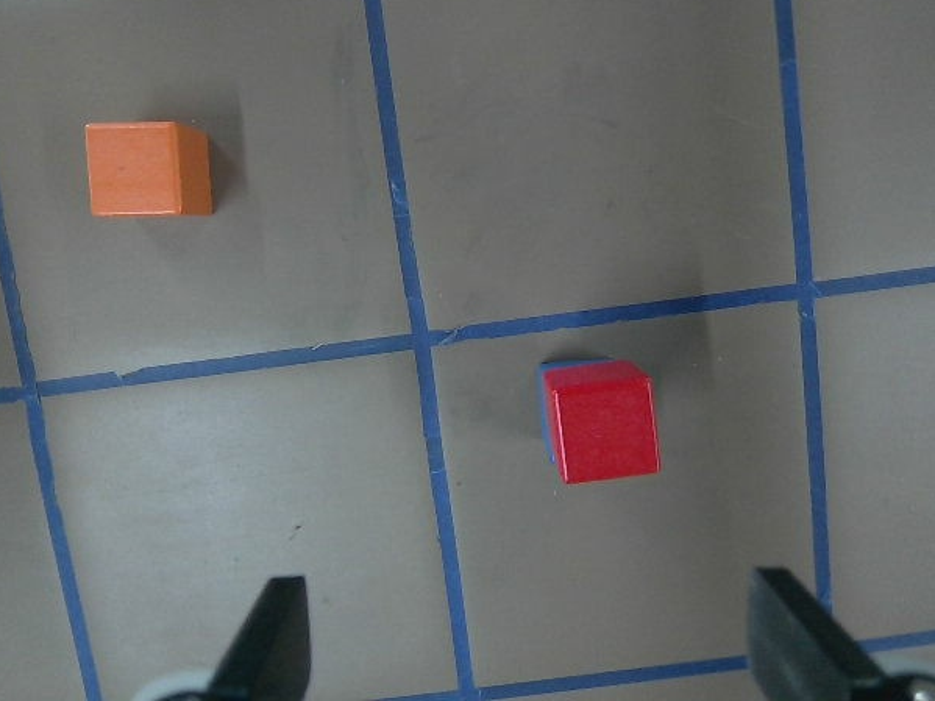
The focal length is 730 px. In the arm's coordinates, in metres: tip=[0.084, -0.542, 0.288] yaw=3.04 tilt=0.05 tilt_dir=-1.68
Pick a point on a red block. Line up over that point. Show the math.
Red block: at (600, 428)
Where the gripper would land: (491, 390)
Error right in the image ≈ 0.052 m
Error up in the image ≈ -0.007 m
Image right, in the arm's axes = (cos(yaw), sin(yaw)) = (cos(3.04), sin(3.04)) = (-0.995, 0.101)
Image up, in the arm's axes = (-sin(yaw), cos(yaw)) = (-0.101, -0.995)
Move = error right · image right + error up · image up = 0.052 · (-0.995, 0.101) + (-0.007) · (-0.101, -0.995) = (-0.051, 0.012) m
Goal = tip + move = (0.084, -0.542) + (-0.051, 0.012) = (0.033, -0.530) m
Distance to move = √((-0.051)² + 0.012²) = 0.052 m
Lined up before moving (within 0.02 m)? 0.052 ≥ 0.02, so no
